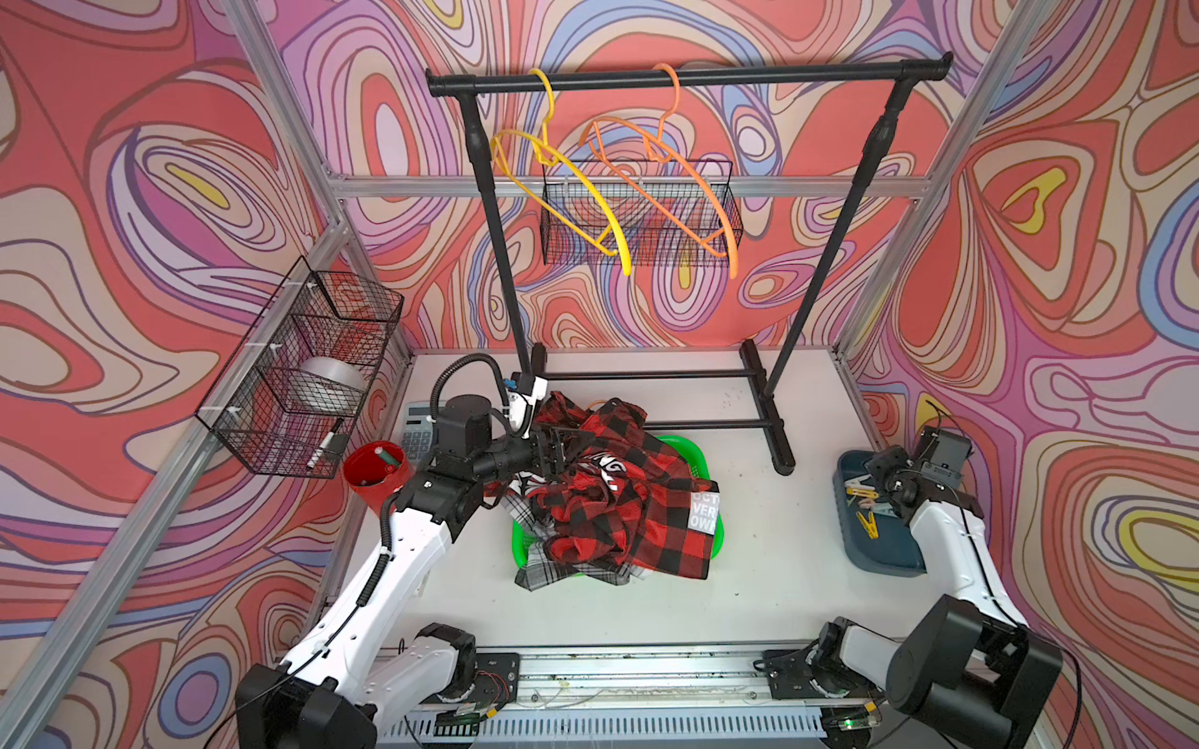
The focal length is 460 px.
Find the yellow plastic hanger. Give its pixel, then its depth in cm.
(531, 166), 90.9 cm
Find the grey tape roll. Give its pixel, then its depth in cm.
(336, 385), 71.4 cm
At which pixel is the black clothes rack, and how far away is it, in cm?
(898, 76), 58.9 cm
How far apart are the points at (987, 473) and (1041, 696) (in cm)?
50.8
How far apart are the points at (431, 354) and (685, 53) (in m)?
0.907
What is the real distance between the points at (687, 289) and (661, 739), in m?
0.910
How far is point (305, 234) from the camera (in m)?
0.860
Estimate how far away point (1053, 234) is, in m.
0.671
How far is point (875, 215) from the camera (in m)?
0.979
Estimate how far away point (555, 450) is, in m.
0.646
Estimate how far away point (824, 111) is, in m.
0.829
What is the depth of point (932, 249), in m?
0.949
